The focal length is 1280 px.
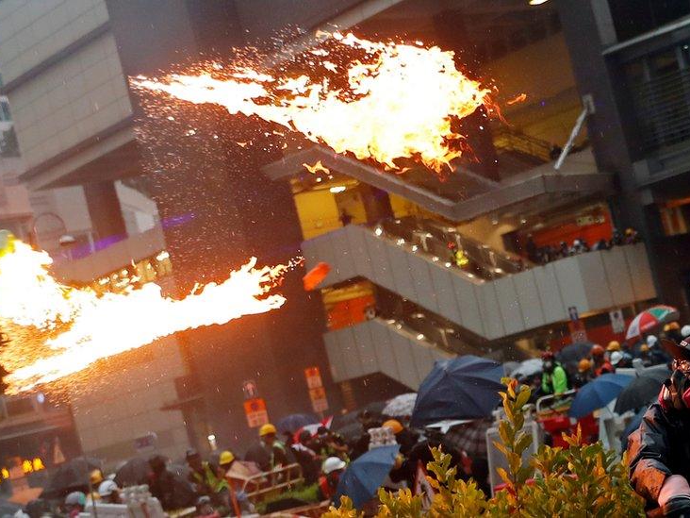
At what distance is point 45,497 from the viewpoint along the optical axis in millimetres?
21662

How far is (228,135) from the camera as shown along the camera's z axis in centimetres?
3006

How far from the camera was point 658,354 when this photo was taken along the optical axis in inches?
658

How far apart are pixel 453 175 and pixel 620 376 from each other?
14745 millimetres

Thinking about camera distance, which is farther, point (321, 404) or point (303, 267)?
point (303, 267)

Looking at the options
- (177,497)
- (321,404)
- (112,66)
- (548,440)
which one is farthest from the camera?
(112,66)

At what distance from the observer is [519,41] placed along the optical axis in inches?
1134

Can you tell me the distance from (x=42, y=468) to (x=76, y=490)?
87.4ft

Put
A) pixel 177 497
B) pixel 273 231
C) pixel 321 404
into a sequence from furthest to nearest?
1. pixel 273 231
2. pixel 321 404
3. pixel 177 497

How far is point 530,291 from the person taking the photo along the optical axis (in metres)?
26.2

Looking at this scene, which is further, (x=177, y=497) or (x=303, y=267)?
(x=303, y=267)

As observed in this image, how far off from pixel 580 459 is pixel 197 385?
29052 mm

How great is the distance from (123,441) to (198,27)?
14067mm

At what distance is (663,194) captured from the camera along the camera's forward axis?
83.5ft

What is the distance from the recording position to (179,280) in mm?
31474

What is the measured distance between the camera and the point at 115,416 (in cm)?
3865

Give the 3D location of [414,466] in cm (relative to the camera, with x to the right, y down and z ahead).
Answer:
(56, 168, 1036)

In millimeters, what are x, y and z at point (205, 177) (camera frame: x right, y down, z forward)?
(-3346, -1938, 30485)

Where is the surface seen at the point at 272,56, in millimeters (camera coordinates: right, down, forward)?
(-1631, -4584, 28870)

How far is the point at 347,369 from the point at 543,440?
1917cm

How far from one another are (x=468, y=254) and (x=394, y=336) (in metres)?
2.52

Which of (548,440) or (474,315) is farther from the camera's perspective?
(474,315)

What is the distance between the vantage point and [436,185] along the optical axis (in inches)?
1072
